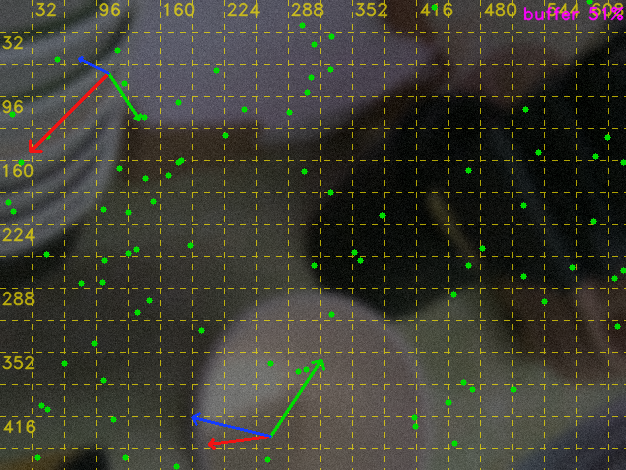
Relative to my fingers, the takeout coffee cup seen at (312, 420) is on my left.
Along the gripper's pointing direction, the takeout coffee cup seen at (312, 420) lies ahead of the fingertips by 14 centimeters.
